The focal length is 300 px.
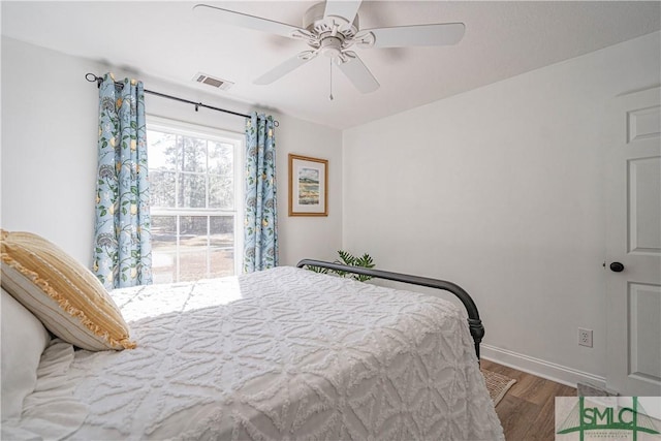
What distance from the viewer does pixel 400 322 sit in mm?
1247

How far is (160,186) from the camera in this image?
271cm

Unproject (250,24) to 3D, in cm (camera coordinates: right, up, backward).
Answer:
(-39, 96, -145)

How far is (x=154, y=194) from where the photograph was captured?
2.67 meters

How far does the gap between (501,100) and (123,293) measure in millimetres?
3175

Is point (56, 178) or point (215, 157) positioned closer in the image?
point (56, 178)

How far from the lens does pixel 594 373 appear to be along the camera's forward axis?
2.14 meters

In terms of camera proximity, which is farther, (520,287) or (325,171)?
(325,171)

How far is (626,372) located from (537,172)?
1477 mm

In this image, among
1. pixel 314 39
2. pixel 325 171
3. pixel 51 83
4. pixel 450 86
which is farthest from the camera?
pixel 325 171

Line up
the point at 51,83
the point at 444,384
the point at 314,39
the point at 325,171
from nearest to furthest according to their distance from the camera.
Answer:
the point at 444,384 < the point at 314,39 < the point at 51,83 < the point at 325,171

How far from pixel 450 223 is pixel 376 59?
166 cm

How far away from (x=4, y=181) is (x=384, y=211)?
126 inches

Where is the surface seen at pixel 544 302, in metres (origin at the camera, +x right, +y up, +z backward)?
(1.70, -0.65, -2.37)

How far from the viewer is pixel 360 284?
197cm

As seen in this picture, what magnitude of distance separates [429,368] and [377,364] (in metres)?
0.32

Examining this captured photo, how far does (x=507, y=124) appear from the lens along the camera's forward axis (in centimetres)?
258

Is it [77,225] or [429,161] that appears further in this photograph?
[429,161]

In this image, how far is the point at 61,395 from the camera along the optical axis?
2.39 ft

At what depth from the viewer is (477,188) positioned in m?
2.76

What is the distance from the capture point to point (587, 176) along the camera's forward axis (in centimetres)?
218

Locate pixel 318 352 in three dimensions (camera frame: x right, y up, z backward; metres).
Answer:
(-0.04, -0.44, -0.99)

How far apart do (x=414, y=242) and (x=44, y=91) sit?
335 cm
